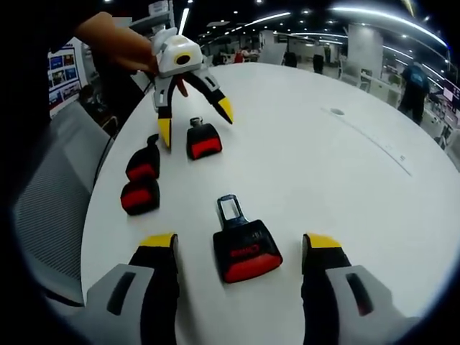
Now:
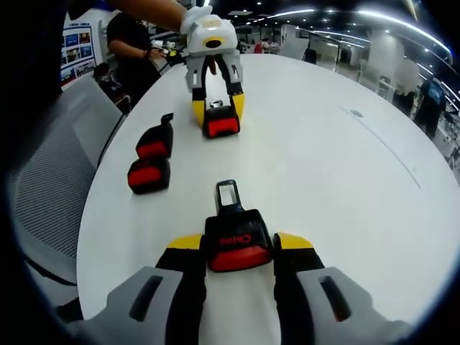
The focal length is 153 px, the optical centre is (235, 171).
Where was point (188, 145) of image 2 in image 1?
[175, 165]
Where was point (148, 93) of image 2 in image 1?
[134, 113]
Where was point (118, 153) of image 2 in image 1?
[111, 177]
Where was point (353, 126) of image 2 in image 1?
[334, 126]
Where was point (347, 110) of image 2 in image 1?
[329, 109]
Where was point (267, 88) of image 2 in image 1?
[248, 99]
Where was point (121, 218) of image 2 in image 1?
[119, 239]
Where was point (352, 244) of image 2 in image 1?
hidden
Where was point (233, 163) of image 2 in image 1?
[218, 178]
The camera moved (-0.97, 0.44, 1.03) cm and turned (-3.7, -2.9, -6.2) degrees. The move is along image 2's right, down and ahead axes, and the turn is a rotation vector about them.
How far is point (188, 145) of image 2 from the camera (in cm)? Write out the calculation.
Match in image 1: (175, 165)
Lens distortion: small
With the camera's turn undone = (175, 165) rotated by (3.7, 2.9, 6.2) degrees = (185, 149)
Shift in y = 149 - 145 = 4 px, too small to triangulate
Estimated depth: about 20.1 cm
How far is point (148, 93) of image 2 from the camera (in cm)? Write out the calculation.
Match in image 1: (134, 113)
Lens distortion: too large to triangulate
Estimated depth: about 47.5 cm
